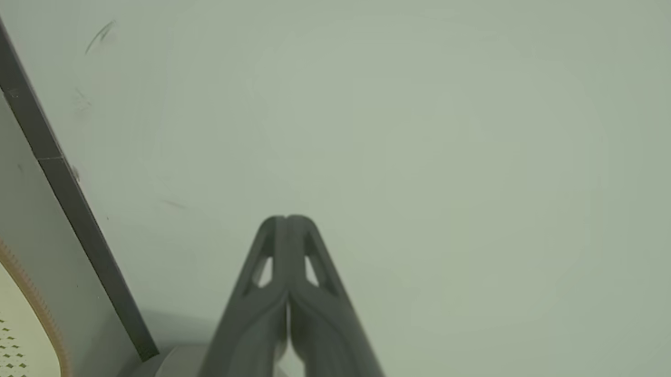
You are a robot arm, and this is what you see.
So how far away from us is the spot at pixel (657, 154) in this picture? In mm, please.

It's roughly 568 mm from the lens.

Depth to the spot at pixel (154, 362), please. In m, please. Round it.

0.76 m or so.

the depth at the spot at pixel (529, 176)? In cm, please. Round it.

It's about 60 cm away.

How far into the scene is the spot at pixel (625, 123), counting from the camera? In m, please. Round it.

Somewhere near 0.55 m.

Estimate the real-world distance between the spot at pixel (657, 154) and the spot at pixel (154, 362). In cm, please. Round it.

81 cm or so.

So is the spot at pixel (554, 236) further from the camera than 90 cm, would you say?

no

